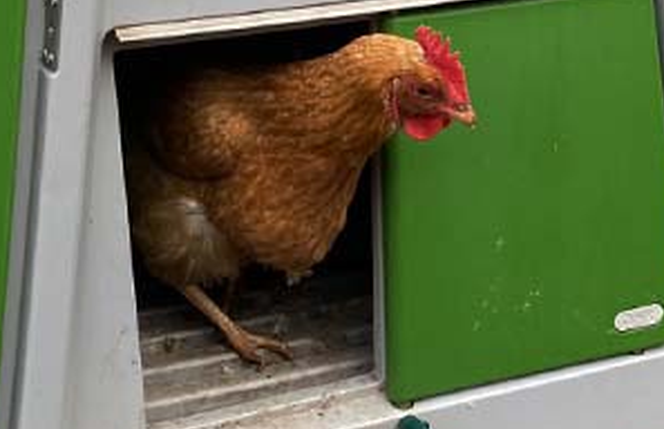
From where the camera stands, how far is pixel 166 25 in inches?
52.4

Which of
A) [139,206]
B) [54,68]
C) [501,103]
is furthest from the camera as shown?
[139,206]

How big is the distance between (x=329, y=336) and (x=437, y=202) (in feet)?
1.34

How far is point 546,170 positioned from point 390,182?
0.62 feet

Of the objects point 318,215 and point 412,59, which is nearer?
point 412,59

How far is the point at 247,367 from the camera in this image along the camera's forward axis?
176 cm

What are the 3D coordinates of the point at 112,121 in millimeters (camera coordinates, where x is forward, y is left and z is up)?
(1393, 228, 97)

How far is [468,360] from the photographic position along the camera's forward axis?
1.59m

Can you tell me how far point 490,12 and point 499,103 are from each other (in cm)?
11

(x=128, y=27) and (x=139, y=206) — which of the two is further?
(x=139, y=206)

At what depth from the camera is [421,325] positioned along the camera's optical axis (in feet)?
5.11

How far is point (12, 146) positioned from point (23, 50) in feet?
0.31

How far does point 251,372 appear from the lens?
174 cm

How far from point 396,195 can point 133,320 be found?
1.08 feet

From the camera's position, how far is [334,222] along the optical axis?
66.7 inches

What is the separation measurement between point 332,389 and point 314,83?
38 cm

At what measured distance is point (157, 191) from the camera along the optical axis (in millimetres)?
1820

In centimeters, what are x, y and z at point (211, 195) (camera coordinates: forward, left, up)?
(177, 16, 3)

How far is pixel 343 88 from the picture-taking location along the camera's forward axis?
1.51 metres

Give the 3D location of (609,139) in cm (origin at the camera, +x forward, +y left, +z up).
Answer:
(158, -33, 9)

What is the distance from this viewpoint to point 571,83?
5.05 feet

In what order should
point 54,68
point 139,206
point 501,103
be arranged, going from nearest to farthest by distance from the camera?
point 54,68 → point 501,103 → point 139,206

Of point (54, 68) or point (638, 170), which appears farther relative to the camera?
point (638, 170)
